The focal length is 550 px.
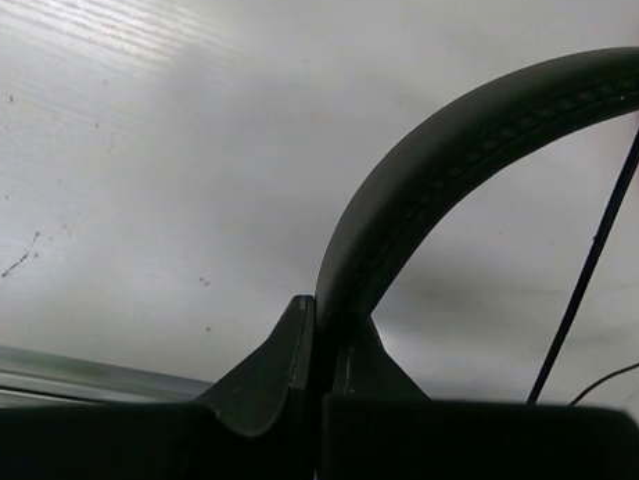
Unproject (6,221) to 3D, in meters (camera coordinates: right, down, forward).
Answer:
(-0.210, -0.012, 0.378)

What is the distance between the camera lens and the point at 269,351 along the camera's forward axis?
10.4cm

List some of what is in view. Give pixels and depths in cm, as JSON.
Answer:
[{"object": "headband", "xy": [466, 142], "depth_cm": 9.3}]

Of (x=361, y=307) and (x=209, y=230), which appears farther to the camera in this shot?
(x=209, y=230)

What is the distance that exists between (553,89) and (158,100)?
32.8 centimetres

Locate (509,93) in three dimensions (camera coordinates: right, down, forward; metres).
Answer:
(0.034, -0.026, 0.094)

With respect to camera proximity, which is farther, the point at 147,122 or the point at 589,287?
the point at 589,287

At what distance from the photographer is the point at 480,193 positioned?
1.488 ft

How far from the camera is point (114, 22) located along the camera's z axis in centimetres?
35.7

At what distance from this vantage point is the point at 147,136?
15.03 inches

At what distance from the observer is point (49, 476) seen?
3.2cm

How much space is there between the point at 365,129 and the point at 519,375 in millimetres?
292

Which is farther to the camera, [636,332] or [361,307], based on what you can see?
[636,332]

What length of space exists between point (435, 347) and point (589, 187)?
0.201 m

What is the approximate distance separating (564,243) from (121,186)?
0.380m

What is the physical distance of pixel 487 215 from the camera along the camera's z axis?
18.17 inches

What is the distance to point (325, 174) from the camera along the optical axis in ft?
1.373

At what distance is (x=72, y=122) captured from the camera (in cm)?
36.9
